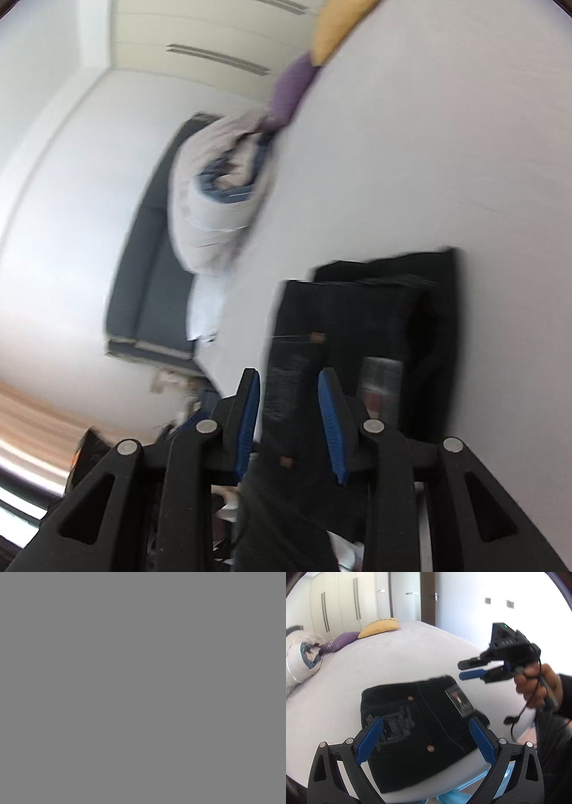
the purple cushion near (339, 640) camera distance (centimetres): 69.9
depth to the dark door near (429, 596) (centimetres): 205.1
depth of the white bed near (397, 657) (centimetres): 48.3
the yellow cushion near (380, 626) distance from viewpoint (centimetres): 89.4
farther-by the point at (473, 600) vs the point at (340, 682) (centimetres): 89.6
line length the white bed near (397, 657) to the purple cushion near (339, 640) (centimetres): 73.5
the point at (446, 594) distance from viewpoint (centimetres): 168.4
